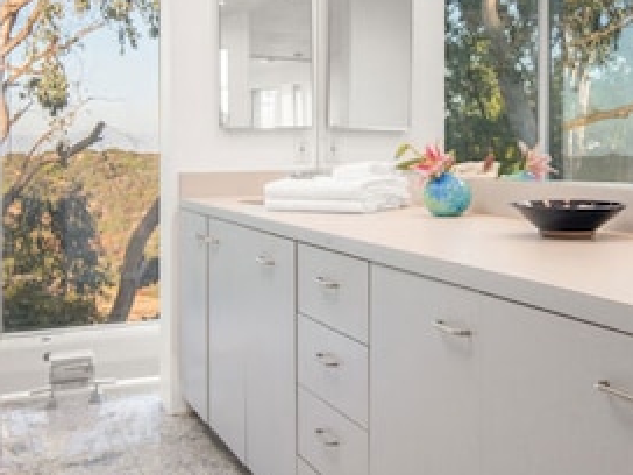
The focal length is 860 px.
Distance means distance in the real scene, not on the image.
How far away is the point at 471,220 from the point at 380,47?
988 millimetres

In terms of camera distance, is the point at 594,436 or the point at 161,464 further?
the point at 161,464

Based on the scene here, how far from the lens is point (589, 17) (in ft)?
6.63

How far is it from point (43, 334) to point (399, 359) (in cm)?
329

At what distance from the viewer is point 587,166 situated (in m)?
2.13

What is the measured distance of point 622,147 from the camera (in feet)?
6.57

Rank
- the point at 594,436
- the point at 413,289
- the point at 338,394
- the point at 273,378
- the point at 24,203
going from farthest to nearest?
the point at 24,203, the point at 273,378, the point at 338,394, the point at 413,289, the point at 594,436

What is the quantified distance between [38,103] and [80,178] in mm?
436

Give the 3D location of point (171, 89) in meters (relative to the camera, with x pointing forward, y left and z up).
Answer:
(3.34, 0.56, 0.58)

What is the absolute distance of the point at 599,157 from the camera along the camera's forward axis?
6.84 feet

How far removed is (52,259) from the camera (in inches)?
182

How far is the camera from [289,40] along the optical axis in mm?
3498

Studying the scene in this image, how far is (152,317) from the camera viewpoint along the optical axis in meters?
4.82

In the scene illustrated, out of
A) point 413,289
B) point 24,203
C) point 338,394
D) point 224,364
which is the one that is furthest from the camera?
point 24,203

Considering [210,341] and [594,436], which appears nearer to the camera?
[594,436]

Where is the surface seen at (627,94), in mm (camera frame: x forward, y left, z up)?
(1936, -728, 334)

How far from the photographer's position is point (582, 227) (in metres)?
1.90

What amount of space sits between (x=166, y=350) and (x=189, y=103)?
0.98m

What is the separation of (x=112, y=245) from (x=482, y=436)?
140 inches

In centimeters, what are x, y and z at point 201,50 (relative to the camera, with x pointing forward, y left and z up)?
(337, 45, 74)

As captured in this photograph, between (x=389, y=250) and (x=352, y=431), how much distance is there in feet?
1.45

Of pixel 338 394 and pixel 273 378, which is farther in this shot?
pixel 273 378

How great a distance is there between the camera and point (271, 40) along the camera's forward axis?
3454 millimetres
